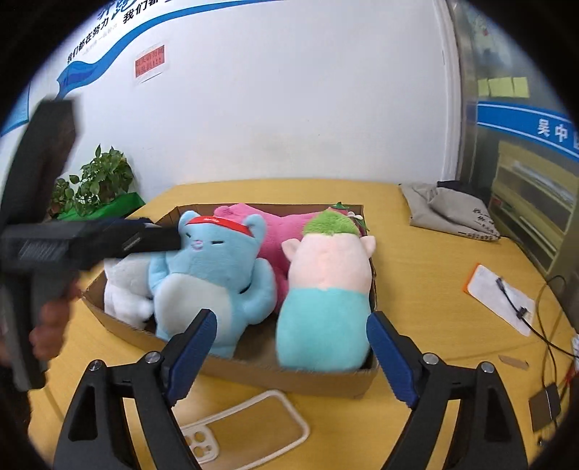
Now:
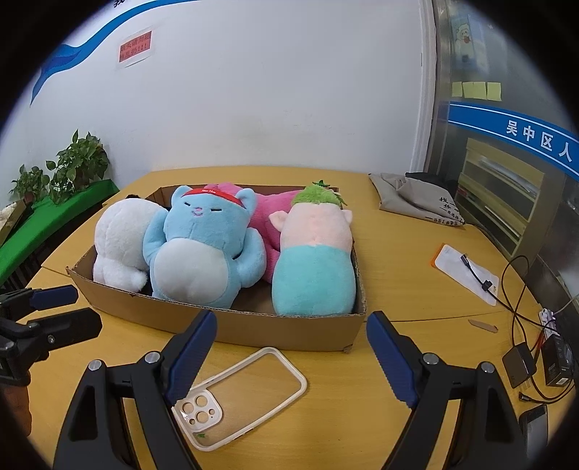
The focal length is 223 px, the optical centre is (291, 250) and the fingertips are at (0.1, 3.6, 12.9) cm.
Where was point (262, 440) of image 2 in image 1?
out of view
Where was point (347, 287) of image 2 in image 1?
[358, 341]
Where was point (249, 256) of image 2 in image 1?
[257, 291]
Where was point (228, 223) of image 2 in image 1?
[231, 258]
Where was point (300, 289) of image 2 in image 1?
[306, 339]
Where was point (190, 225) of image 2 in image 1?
[189, 259]
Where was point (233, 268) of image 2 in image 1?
[238, 305]
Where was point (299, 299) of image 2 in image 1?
[303, 350]
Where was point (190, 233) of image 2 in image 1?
[190, 268]
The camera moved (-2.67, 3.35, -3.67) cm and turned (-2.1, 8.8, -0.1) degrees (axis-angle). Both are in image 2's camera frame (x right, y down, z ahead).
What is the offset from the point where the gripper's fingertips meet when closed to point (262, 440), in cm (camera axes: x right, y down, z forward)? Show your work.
In image 1: out of view, so can't triangulate
Estimated depth ≈ 16.8 cm
Right of the camera ≈ -2.9 cm
Down from the camera ≈ 19.9 cm
Offset = (right, down, depth) - fingertips = (-2.9, 19.9, 16.8) - (0.1, 3.6, 12.9) = (-3.0, 16.3, 3.9) cm
Between the fingers? no
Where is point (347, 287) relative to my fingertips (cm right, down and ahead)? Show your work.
In image 1: (358, 341)
Lens distortion: too large to triangulate
Estimated depth ≈ 22.7 cm
Right of the camera ≈ 5.9 cm
Down from the camera ≈ 4.0 cm
Offset = (right, down, depth) - fingertips = (5.9, 4.0, 22.7) - (0.1, 3.6, 12.9) = (5.8, 0.4, 9.8) cm
Between the fingers? no
